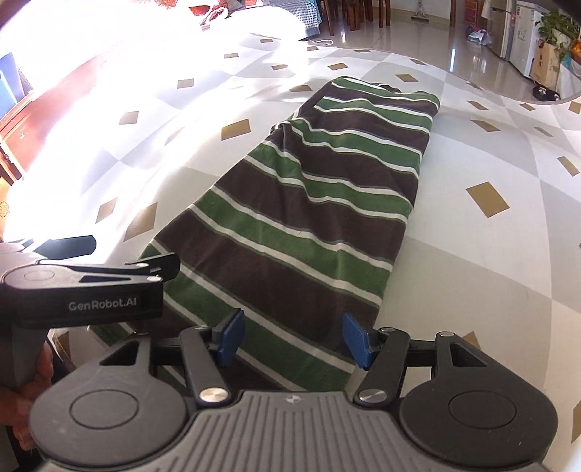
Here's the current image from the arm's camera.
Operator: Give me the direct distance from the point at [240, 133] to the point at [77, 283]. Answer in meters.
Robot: 0.319 meters
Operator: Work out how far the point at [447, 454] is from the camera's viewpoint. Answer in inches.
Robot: 1.3 inches
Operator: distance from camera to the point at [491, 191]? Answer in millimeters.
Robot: 238 millimeters
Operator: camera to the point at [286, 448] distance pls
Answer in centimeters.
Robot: 4.1 centimeters
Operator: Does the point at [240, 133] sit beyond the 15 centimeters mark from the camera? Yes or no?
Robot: yes
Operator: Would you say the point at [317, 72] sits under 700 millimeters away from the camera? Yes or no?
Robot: yes
